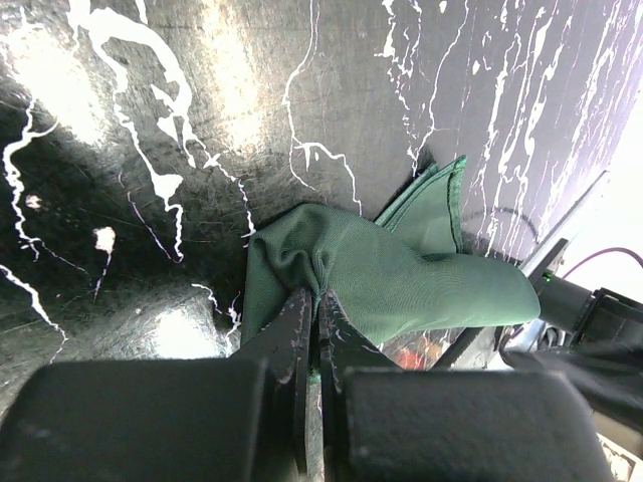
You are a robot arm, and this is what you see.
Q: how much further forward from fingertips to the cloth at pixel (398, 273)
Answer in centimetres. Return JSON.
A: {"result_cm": 3.2}
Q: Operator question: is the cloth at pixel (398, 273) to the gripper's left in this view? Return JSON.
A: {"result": false}
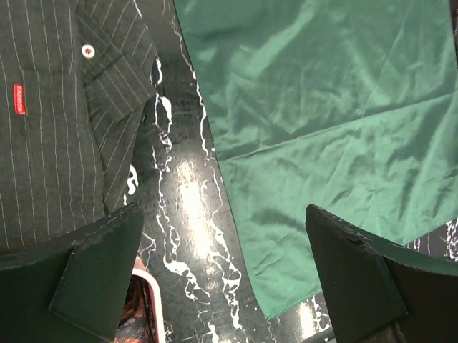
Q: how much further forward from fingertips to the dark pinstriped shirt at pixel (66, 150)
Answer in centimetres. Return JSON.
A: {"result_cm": 10.2}
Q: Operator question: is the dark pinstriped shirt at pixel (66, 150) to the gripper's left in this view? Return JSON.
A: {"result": true}
